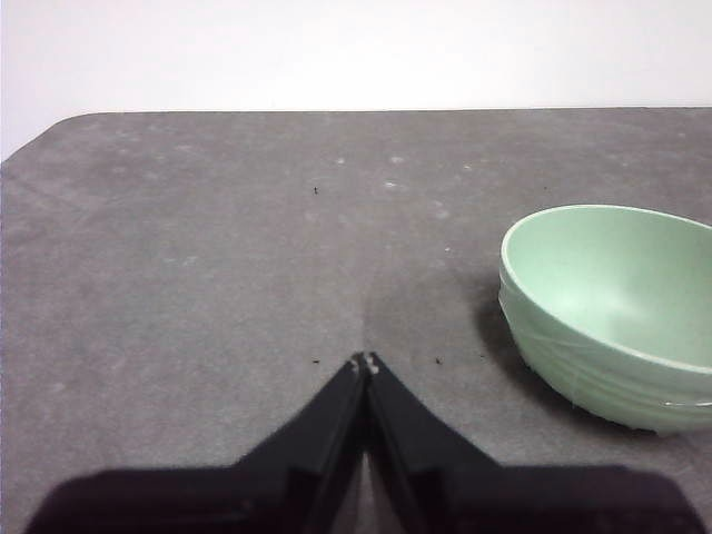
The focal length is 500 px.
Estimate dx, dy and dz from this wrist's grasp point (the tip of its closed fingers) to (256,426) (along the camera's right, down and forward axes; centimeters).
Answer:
(-5.7, 5.7, 13.4)

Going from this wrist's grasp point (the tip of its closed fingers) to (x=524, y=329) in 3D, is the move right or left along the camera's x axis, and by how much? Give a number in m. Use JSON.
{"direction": "right", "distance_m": 0.081}

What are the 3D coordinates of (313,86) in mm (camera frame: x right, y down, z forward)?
(-74, -263, 734)

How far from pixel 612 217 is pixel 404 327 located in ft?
0.491

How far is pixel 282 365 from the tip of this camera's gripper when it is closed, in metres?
0.182

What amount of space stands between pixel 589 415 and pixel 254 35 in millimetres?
635

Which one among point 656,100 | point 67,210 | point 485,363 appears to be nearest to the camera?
point 485,363

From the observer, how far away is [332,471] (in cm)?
8.3

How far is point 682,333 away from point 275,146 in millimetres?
479

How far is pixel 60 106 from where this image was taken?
71.3 cm

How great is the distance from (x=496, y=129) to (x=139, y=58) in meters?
0.496

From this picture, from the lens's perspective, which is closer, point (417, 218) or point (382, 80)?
point (417, 218)

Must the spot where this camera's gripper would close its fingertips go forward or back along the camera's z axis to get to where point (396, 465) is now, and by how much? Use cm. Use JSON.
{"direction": "back", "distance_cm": 5.0}

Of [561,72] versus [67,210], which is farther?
[561,72]

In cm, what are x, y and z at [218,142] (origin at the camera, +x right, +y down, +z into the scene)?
(-18.2, -15.6, 63.2)

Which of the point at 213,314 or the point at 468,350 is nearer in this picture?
the point at 468,350

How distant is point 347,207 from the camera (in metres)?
0.486

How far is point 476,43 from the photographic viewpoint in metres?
0.722

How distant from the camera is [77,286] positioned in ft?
1.207

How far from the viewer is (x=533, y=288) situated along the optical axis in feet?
1.026

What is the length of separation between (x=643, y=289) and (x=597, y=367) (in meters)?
0.129

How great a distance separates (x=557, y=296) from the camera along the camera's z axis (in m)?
0.326

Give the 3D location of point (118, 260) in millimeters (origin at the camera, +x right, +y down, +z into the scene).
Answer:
(-193, -5, 398)

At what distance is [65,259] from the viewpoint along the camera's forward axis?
0.398 m

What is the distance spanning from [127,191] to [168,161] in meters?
0.084

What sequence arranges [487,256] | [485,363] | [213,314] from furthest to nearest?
[487,256] > [213,314] > [485,363]

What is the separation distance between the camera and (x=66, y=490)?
2.17 inches
